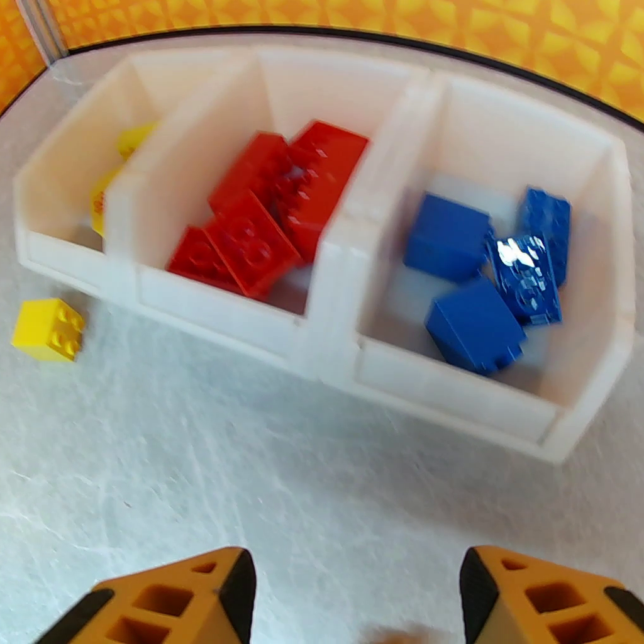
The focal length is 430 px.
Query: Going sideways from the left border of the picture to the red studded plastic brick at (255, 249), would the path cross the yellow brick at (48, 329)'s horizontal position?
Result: yes
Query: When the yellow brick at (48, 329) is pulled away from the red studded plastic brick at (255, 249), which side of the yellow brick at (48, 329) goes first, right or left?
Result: left
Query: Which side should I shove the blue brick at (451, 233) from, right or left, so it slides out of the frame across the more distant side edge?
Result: right
